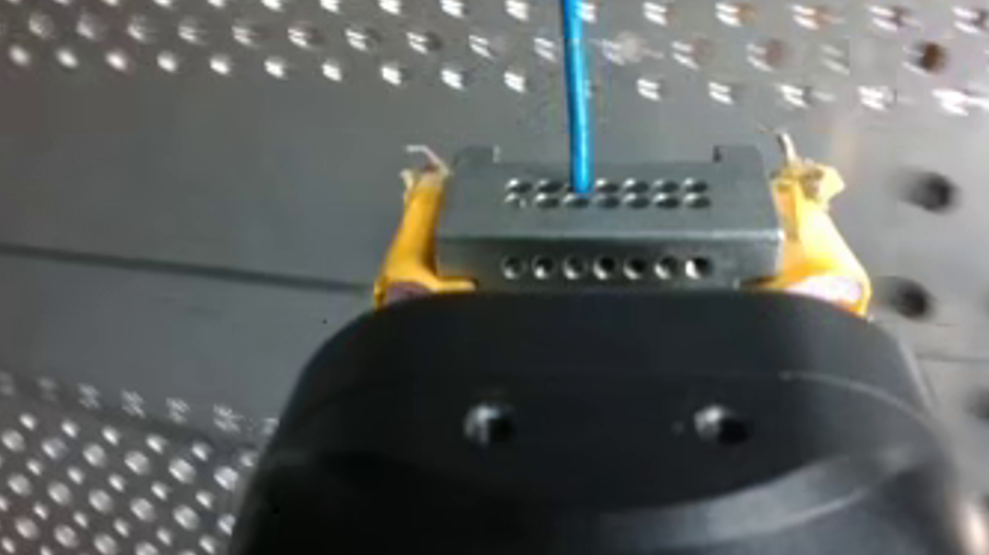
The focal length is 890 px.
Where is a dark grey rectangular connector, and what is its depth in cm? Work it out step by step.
Position in the image: (675, 227)
Edge pixels: (441, 219), (779, 219)
Size in pixels = 779 - 441 = 338 px
Physical size: about 4.7 cm
Depth = focal length * physical size / size in pixels = 890 * 4.7 / 338 = 12.4 cm
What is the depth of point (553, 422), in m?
0.077
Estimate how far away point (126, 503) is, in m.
0.350
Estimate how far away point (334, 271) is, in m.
0.296
